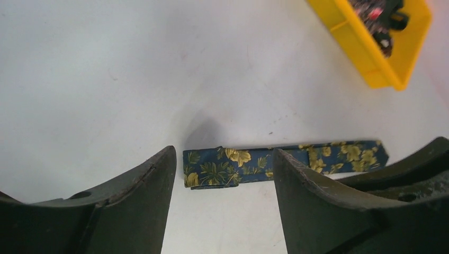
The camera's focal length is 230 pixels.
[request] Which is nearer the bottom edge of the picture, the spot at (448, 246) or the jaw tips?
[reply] the spot at (448, 246)
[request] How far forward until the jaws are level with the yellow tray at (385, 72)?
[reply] approx. 26.9 centimetres
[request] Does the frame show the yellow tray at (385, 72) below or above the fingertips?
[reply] above
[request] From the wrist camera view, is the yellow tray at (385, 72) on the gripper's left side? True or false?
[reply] false
